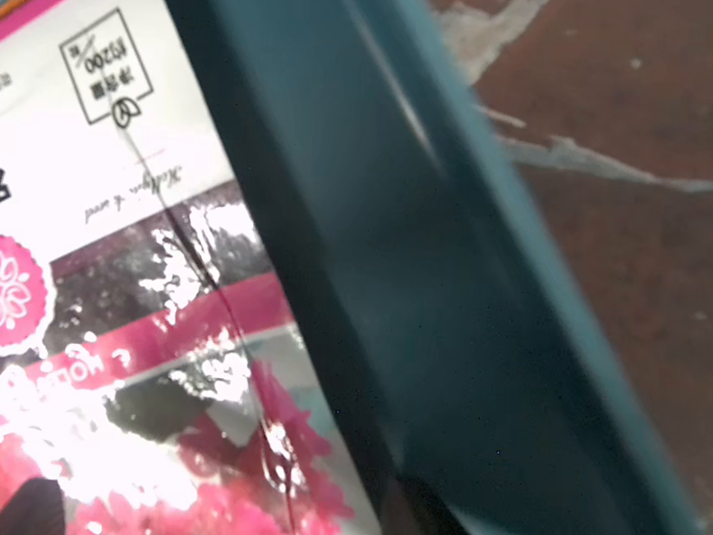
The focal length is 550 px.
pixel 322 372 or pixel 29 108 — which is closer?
pixel 29 108

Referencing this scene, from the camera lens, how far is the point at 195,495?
114 millimetres

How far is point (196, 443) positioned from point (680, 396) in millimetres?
85

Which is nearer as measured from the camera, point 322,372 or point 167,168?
point 167,168

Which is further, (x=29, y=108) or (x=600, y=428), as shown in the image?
(x=600, y=428)

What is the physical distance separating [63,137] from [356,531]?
0.091 meters

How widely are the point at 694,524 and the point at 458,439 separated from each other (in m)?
0.038

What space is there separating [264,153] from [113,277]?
0.037m

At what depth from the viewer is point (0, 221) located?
9.7 centimetres

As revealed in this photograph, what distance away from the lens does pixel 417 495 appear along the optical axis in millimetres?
97

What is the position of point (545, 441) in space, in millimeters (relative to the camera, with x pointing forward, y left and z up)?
(116, -31, -28)

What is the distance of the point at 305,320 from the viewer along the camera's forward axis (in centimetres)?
11.3

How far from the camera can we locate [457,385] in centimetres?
11.5

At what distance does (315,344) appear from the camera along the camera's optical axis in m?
0.114

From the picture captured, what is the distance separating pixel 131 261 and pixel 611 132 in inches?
3.37

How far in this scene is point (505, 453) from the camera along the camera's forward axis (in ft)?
0.385

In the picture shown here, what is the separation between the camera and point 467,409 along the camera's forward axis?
4.56 inches

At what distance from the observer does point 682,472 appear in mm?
115

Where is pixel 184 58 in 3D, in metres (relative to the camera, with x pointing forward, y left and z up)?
(0.090, 0.030, 0.034)

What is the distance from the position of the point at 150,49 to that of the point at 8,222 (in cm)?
4.4

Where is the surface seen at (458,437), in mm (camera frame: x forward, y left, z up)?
(117, -17, -29)
